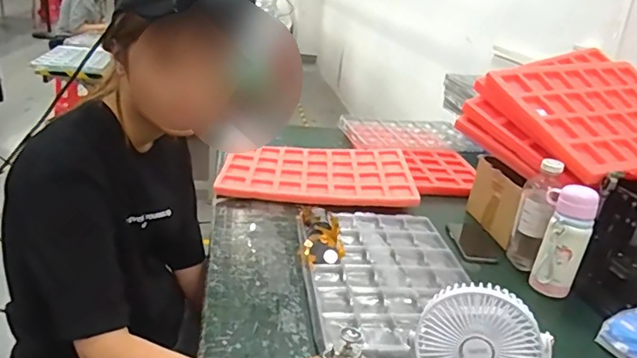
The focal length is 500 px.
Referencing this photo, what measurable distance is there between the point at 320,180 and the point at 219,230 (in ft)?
1.09

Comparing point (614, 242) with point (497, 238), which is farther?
point (497, 238)

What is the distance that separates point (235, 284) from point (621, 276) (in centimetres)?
71.3

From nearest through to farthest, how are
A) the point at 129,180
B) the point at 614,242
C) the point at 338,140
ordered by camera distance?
1. the point at 129,180
2. the point at 614,242
3. the point at 338,140

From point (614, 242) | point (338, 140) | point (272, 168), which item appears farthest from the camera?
point (338, 140)

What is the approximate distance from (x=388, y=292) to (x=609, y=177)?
0.50 m

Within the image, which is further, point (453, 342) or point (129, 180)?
point (129, 180)

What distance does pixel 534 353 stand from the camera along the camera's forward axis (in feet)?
1.95

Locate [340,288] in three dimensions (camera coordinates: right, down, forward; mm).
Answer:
(39, 193, 886)

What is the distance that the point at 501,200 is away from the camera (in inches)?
46.31

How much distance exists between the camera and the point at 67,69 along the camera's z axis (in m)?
2.39

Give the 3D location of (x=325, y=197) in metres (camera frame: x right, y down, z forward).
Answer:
(0.018, 0.046, 1.226)

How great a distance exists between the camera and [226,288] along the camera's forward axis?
0.89m

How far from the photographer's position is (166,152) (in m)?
0.89

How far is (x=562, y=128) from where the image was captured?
1.07m

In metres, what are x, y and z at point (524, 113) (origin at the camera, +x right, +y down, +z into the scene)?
(0.452, -0.143, 1.103)

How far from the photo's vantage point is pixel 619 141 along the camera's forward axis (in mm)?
1090

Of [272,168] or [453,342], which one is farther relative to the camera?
[272,168]

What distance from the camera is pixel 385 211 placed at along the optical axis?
1.21 meters

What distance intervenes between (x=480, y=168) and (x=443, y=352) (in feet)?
2.37

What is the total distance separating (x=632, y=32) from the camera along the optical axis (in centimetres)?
156.1

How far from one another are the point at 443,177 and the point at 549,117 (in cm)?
42.5

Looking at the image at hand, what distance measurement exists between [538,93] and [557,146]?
0.18m
